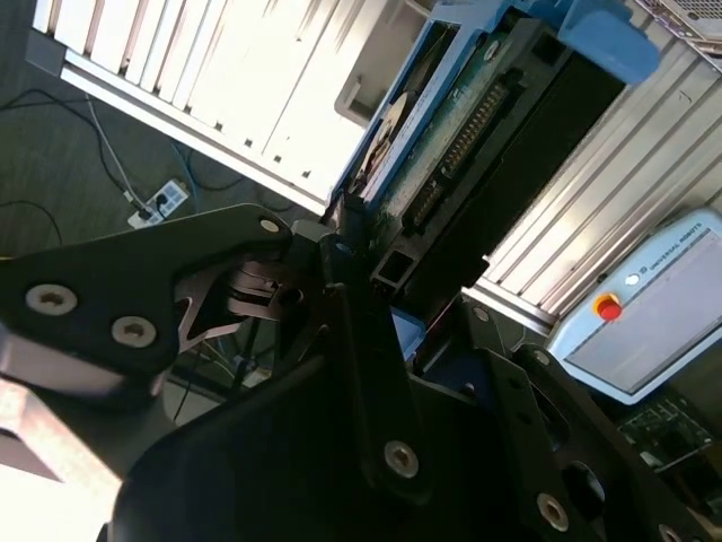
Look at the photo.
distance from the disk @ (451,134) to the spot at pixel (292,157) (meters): 0.476
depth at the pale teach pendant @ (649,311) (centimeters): 63.4
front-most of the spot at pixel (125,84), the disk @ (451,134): disk @ (451,134)
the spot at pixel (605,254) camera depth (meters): 0.632
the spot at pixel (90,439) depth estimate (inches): 2.5
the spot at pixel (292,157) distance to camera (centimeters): 56.3
